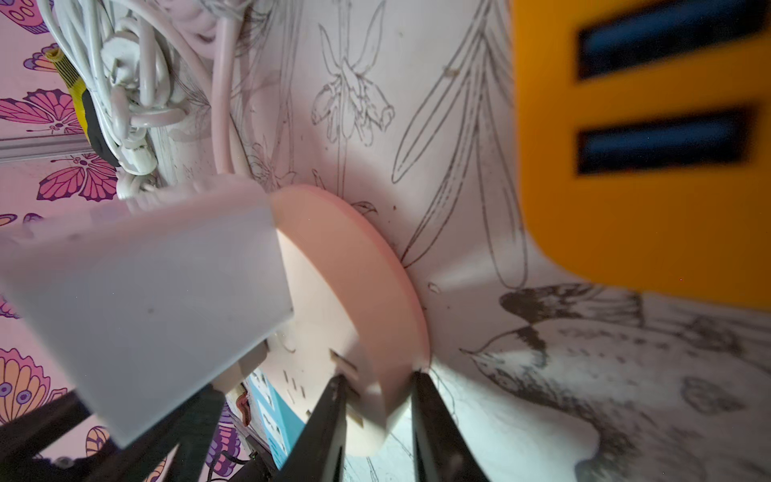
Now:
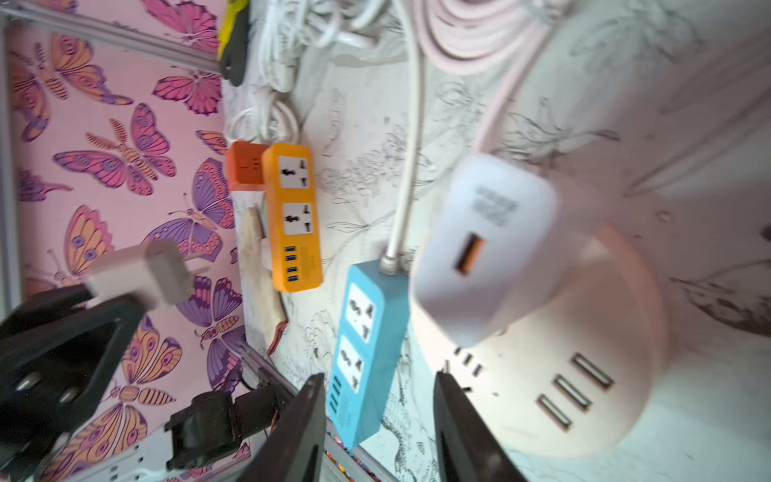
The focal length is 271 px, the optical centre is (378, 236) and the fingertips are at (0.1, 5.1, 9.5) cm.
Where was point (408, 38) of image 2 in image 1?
[209, 110]
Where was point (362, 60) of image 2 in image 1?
[187, 135]
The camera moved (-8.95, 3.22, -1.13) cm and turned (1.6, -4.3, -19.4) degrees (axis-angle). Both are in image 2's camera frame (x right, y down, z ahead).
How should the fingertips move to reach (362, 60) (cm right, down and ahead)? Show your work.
In image 1: (187, 135)
Lens distortion: small
Without the rotation = (187, 135) rotated by (-1.6, 4.3, 19.4) degrees = (258, 96)
Shift in x = 258 - 362 = -104 px
Pixels from centre = 258 - 378 = -120 px
Depth = (focal length · move right - pixels from centre · move ahead) / shift = (271 · (-8.95) - (-120) · (-1.13)) / (-104) = (-2425.45 - 135.6) / (-104) = -2561.05 / (-104) = 24.6 cm
Right of the camera ≈ -1.5 cm
Down from the camera ≈ -14.8 cm
Offset = (right, down, depth) - fingertips = (-1.5, -14.8, 24.6) - (0.1, 5.1, 9.5) = (-1.6, -19.9, 15.1) cm
Would the fingertips close on that exact spot? no
